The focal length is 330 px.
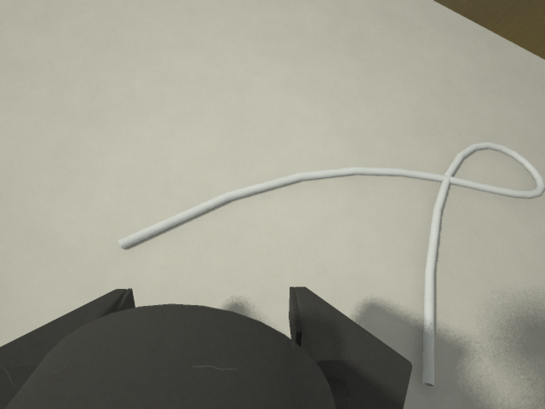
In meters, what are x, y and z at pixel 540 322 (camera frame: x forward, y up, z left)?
(0.212, -0.077, -0.174)

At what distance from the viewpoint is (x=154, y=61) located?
0.289 m

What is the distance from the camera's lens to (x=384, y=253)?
22.1 centimetres

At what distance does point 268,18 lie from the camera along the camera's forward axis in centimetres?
35.8

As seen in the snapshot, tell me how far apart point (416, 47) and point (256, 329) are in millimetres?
403

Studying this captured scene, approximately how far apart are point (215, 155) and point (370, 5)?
12.57 inches

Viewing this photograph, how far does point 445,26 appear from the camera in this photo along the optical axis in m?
0.413

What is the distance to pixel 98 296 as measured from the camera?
7.02 inches

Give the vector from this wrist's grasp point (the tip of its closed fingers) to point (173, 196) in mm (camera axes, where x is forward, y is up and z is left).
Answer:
(82, 47, 41)

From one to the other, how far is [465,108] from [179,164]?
283 mm

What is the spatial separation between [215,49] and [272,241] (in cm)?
20.6

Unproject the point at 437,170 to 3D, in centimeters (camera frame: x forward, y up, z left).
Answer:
(27.2, 2.8, -13.7)

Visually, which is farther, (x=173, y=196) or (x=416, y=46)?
(x=416, y=46)

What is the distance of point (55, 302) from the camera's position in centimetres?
17.3

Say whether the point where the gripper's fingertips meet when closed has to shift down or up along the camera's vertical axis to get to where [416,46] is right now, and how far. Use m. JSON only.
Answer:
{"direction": "up", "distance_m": 0.223}

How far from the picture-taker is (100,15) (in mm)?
313

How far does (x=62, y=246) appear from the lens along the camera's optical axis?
0.190 metres

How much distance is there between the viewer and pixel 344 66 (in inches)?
13.03

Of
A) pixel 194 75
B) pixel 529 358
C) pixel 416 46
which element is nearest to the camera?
pixel 529 358

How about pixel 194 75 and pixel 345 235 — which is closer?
pixel 345 235

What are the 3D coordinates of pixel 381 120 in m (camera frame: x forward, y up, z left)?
(0.295, 0.076, -0.098)

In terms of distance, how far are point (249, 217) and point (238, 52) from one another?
184 mm

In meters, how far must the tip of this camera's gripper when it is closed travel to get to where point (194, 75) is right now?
0.221

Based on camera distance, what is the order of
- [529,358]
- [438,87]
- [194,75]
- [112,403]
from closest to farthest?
1. [112,403]
2. [529,358]
3. [194,75]
4. [438,87]

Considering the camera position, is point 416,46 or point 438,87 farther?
point 416,46

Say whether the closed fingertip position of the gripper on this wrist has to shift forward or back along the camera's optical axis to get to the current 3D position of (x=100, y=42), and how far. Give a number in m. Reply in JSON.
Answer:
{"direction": "forward", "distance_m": 0.155}

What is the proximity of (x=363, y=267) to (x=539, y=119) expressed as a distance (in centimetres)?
27.8
